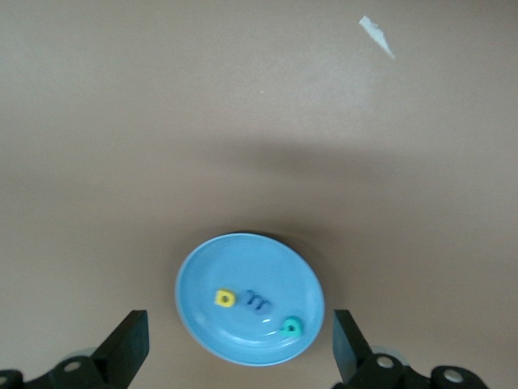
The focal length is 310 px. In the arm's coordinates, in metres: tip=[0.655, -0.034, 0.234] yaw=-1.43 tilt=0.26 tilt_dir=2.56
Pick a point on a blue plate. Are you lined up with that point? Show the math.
Blue plate: at (251, 297)
Where the gripper would land: (286, 193)
Offset right in the image ≈ -0.047 m
Offset up in the image ≈ -0.149 m
Image right, in the arm's axes = (cos(yaw), sin(yaw)) = (cos(-1.43), sin(-1.43)) = (0.140, -0.990)
Image up, in the arm's axes = (-sin(yaw), cos(yaw)) = (0.990, 0.140)
Move = offset right * image right + offset up * image up = -0.047 * (0.140, -0.990) + (-0.149) * (0.990, 0.140) = (-0.154, 0.026) m
New position = tip + move = (0.655, -0.034) + (-0.154, 0.026) = (0.501, -0.008) m
Length of the move = sqrt((-0.154)^2 + 0.026^2) = 0.156 m
Lined up (within 0.02 m)? 0.156 >= 0.02, so no
